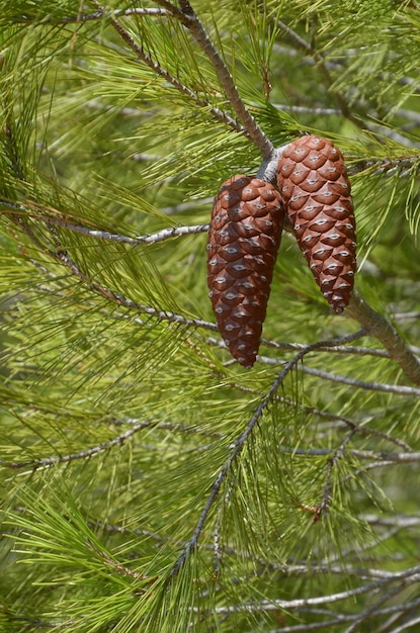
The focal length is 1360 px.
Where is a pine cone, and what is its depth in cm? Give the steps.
Location: (242, 260)
Edge pixels: (238, 361), (248, 177)
Span in pixels = √((248 − 238)² + (361 − 177)²) = 184 px
True span ≈ 9.0 cm
Distance from the camera = focal length × true span / span in pixels = 1360 × 9.0 / 184 = 66.5 cm
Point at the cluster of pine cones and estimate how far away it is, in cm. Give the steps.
Location: (262, 237)
Edge pixels: (222, 334), (333, 146)
Span in pixels = √((333 − 222)² + (334 − 146)²) = 218 px
True span ≈ 10.7 cm
Distance from the camera = focal length × true span / span in pixels = 1360 × 10.7 / 218 = 66.8 cm
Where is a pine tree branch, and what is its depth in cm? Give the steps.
Location: (244, 441)
Edge pixels: (169, 576), (357, 332)
Span in pixels = √((357 − 169)² + (576 − 332)²) = 308 px
True span ≈ 16.3 cm
Distance from the camera = focal length × true span / span in pixels = 1360 × 16.3 / 308 = 72.0 cm
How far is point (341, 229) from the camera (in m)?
0.663
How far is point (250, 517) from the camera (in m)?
0.732
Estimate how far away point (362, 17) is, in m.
0.815
